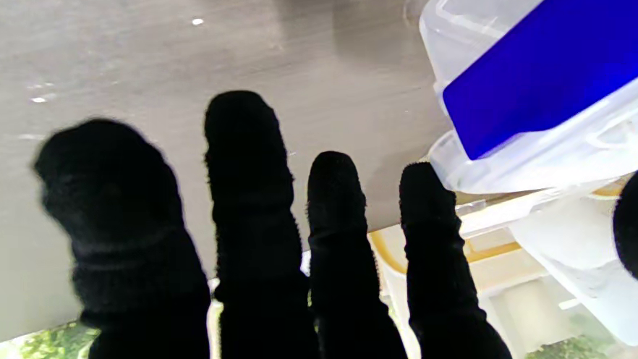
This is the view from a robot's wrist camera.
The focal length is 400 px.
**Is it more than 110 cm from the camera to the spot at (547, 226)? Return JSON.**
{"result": false}

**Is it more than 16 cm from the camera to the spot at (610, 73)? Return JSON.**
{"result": false}

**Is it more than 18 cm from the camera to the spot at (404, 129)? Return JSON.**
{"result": true}

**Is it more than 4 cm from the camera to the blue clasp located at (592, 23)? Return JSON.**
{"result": true}

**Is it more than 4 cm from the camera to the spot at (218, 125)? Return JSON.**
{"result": true}

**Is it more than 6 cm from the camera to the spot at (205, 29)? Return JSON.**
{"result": true}

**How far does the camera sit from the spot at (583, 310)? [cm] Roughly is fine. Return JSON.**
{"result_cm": 44}

